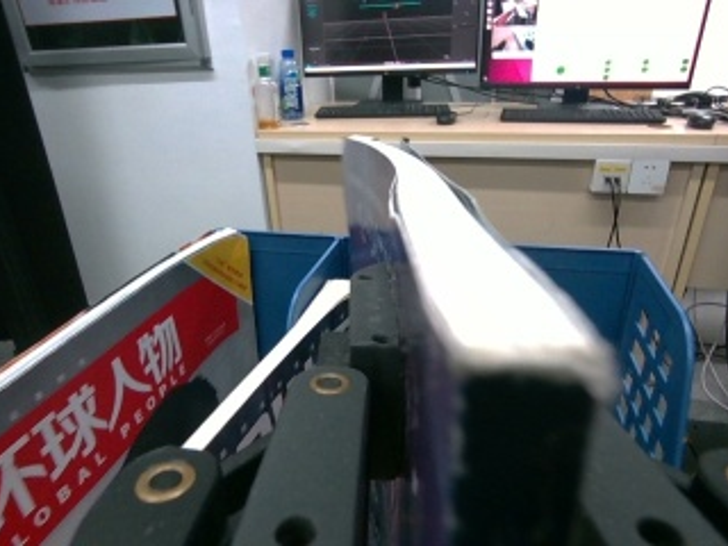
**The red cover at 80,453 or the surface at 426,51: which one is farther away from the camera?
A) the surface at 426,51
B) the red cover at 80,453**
A

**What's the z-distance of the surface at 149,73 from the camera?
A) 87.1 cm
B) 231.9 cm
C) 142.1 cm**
C

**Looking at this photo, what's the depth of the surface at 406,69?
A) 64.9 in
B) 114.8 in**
A

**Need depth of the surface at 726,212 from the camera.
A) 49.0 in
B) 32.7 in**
A

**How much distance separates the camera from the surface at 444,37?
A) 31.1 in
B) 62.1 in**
B

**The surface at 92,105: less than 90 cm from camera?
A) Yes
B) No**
B

